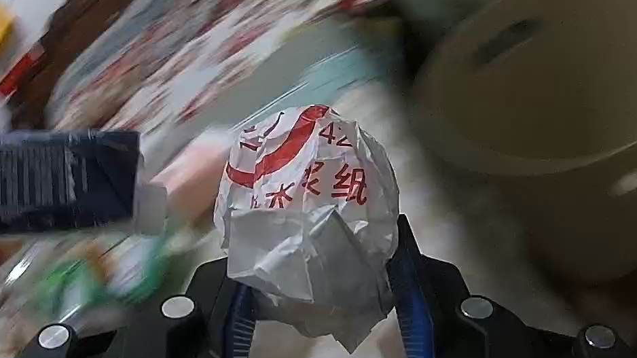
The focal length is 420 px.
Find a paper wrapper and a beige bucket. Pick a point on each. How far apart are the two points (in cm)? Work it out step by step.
Paper wrapper: at (305, 214), depth: about 8.4 cm
Beige bucket: at (572, 91), depth: about 34.8 cm
Difference in the image plane: about 24.5 cm
Depth difference = 34.8 - 8.4 = 26.4 cm
Distance = sqrt(difference in the image plane^2 + depth difference^2) = sqrt(24.5^2 + 26.4^2) = 36.0 cm
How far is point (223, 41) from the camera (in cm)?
118.7
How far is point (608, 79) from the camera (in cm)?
32.0
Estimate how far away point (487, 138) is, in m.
0.341
